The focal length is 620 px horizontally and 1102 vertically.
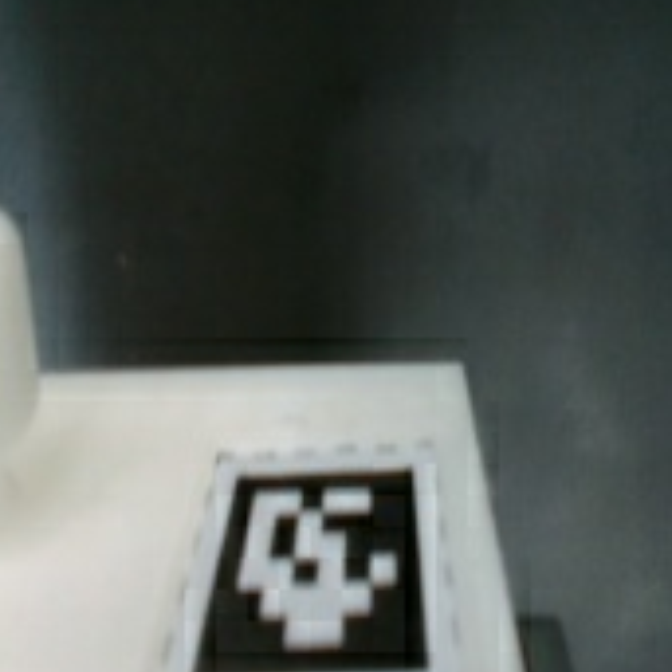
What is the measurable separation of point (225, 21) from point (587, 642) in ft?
0.39

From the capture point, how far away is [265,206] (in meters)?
0.13

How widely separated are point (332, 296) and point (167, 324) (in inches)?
1.44

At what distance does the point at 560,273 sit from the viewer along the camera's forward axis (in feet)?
0.43

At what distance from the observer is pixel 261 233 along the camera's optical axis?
0.441 ft

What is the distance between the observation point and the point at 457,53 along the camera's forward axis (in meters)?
0.12

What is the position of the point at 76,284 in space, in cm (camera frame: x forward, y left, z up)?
(13.9, 5.6, 0.6)

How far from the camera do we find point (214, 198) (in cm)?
13.3

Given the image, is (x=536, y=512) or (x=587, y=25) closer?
(x=587, y=25)

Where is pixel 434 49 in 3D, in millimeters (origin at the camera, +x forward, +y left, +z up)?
(124, -20, 33)

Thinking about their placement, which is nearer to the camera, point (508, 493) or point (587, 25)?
point (587, 25)

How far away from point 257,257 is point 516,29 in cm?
6.0

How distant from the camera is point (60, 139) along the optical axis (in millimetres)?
133

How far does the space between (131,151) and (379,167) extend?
5.1 centimetres

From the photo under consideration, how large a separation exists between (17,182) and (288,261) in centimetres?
5.7

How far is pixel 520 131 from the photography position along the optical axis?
0.414 feet

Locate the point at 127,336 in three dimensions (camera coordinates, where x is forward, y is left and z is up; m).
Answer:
(0.141, 0.046, 0.000)

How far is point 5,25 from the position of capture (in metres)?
0.13

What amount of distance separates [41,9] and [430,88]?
0.255ft

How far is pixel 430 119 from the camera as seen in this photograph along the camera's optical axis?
12.7cm
